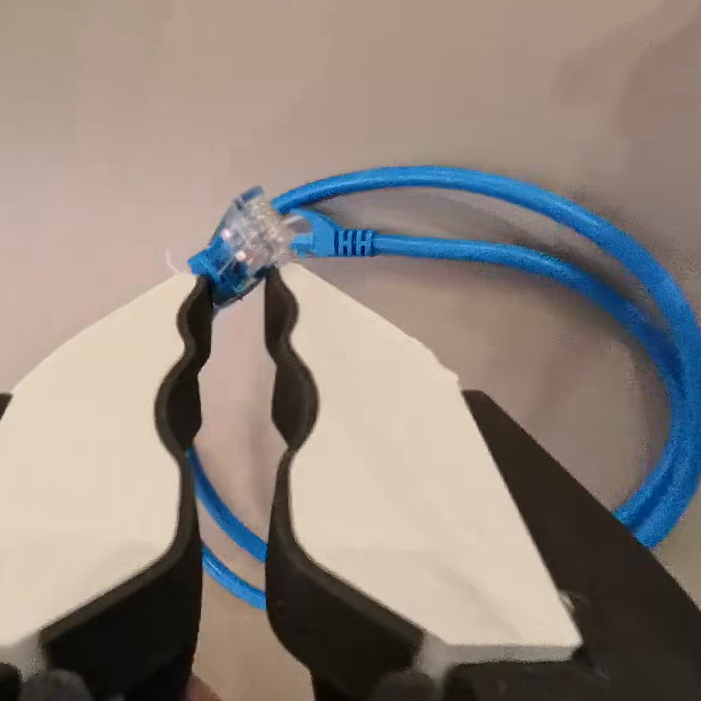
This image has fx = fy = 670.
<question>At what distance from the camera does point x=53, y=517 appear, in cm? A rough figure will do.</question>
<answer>It's roughly 7 cm from the lens.</answer>
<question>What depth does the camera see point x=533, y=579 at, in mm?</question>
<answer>Looks like 73 mm.</answer>
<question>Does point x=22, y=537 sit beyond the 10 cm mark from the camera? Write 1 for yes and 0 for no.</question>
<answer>0</answer>
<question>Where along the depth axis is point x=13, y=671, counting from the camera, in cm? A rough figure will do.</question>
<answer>Its depth is about 6 cm.</answer>
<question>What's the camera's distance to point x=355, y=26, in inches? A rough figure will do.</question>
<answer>Estimated at 8 in.</answer>
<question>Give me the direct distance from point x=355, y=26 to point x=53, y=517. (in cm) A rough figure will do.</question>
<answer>Estimated: 18 cm.</answer>
